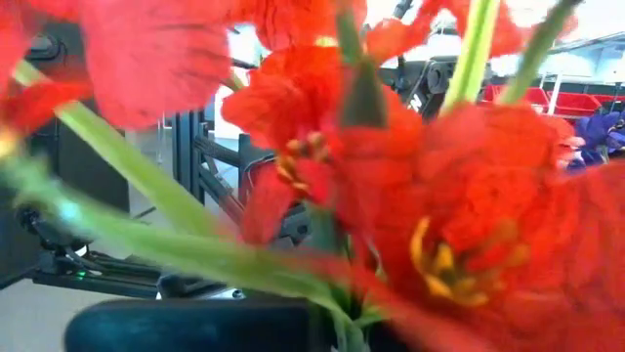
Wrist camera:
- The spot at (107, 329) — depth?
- 0.04 meters
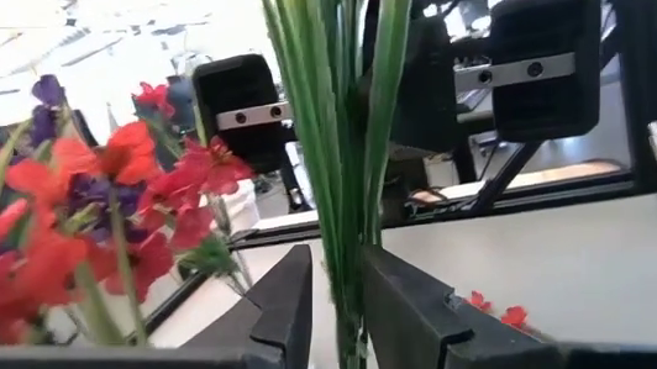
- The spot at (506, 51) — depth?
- 0.18 meters
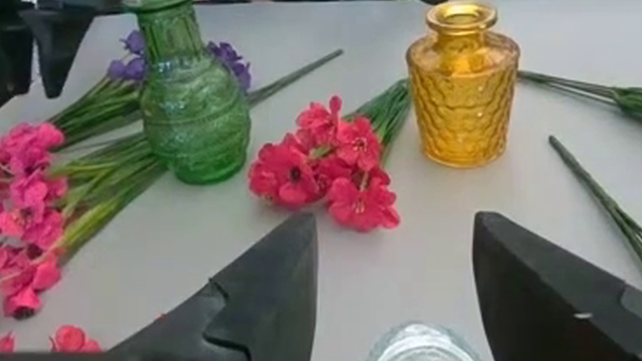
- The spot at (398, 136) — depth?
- 0.43 meters
